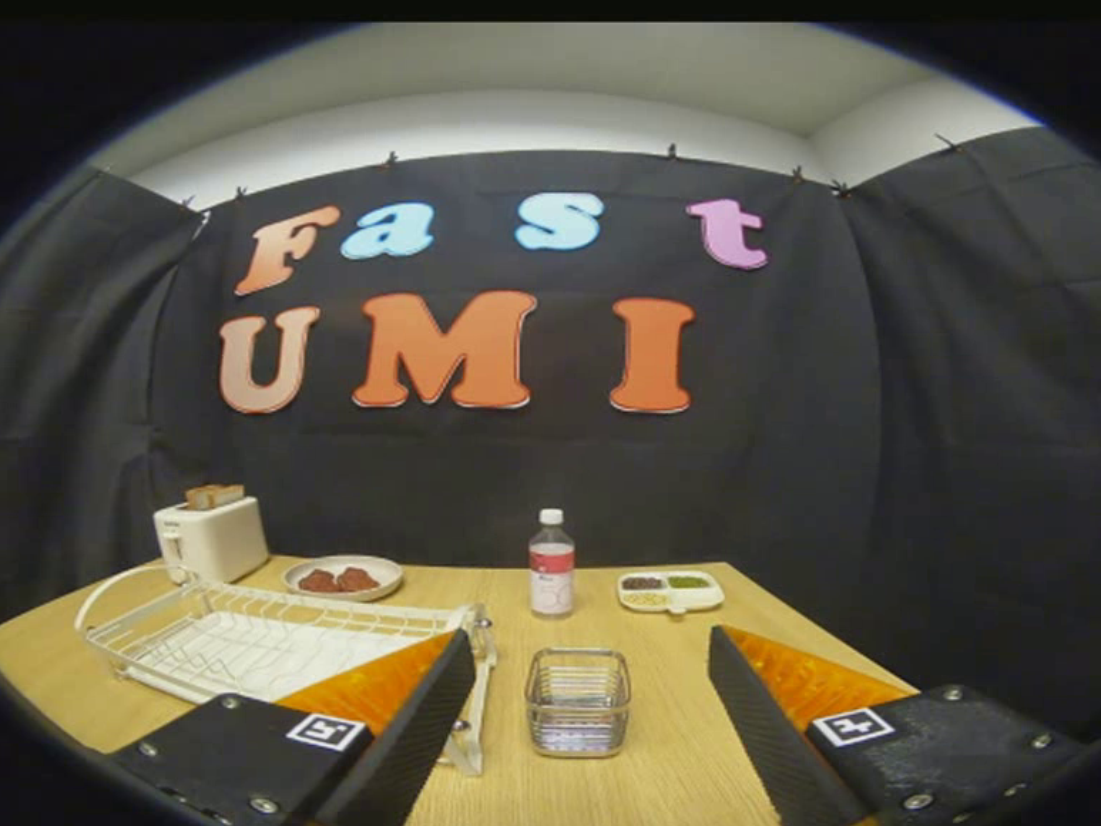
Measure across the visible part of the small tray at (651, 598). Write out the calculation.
True size ≈ 15.3 cm
Edge pixels: (618, 592), (722, 592)
Apparent size = 722 − 618 = 104 px
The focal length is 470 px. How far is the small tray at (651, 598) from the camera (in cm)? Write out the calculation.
Distance from the camera = focal length × true size ÷ apparent size = 470 × 15.3 ÷ 104 = 69.1 cm
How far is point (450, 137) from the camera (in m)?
0.829
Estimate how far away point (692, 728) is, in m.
0.342
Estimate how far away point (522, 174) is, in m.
0.778
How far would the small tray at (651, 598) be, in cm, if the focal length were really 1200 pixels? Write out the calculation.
Distance from the camera = focal length × true size ÷ apparent size = 1200 × 15.3 ÷ 104 = 176.5 cm
